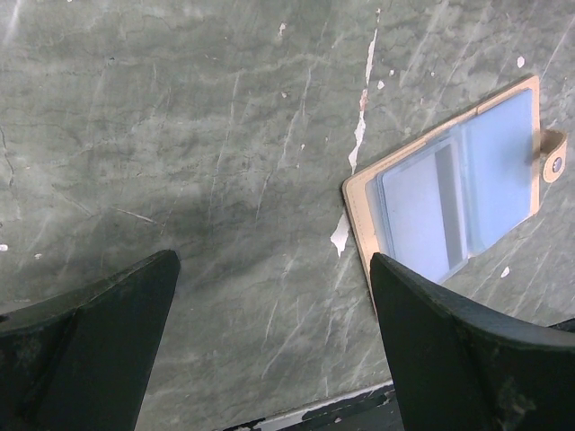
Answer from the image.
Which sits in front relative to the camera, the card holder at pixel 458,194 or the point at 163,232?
point at 163,232
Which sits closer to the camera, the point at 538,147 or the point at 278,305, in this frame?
point at 278,305
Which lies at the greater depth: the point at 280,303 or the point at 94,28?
point at 280,303
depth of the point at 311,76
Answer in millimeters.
158
